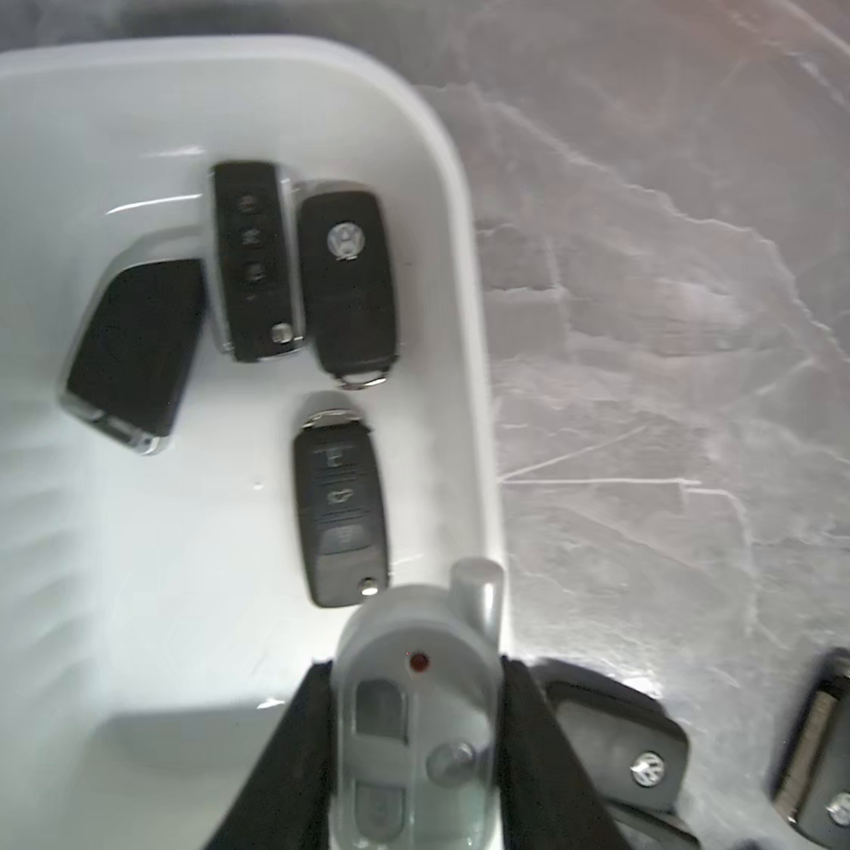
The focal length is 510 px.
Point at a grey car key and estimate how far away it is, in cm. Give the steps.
Position in the image: (417, 736)
Edges: (334, 702), (501, 705)
Apparent size = √((501 − 334)² + (705 − 702)²) = 167 px
True size ≈ 2.5 cm
Distance = focal length × true size / apparent size = 510 × 2.5 / 167 = 7.6 cm
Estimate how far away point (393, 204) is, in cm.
19.3
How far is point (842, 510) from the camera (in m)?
0.231
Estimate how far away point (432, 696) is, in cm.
7.3
